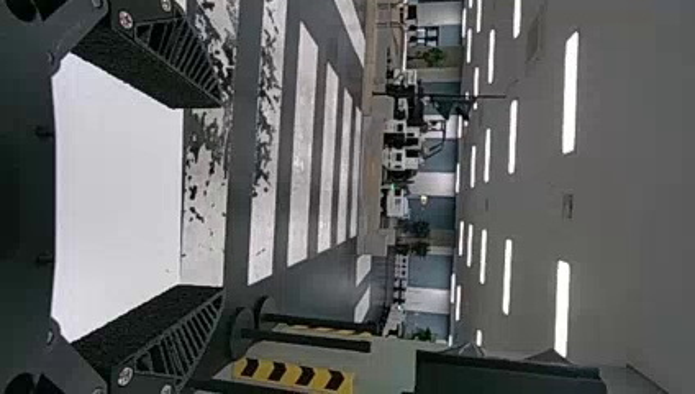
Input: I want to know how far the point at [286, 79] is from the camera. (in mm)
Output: Its depth is about 2949 mm.
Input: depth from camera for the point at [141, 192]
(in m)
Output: 0.531 m.
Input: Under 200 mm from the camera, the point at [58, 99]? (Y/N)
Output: N
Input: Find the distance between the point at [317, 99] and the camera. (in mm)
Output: Approximately 3807 mm.
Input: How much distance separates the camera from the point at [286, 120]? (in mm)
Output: Estimated at 2990 mm.
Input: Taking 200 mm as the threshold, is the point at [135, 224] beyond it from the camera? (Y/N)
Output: Y
